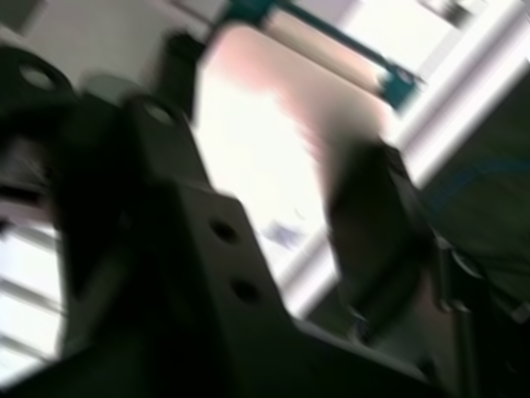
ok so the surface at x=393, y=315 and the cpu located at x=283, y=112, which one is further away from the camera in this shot cpu located at x=283, y=112
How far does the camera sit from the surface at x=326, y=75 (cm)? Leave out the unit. 14.5
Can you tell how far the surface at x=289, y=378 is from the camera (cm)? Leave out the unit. 7.2
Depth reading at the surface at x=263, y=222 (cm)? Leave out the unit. 16.0
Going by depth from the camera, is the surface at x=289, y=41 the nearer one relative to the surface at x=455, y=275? no
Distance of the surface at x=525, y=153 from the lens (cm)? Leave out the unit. 119.1
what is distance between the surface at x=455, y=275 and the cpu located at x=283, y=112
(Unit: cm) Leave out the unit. 5.2
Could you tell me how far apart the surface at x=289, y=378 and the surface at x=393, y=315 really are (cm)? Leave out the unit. 6.0
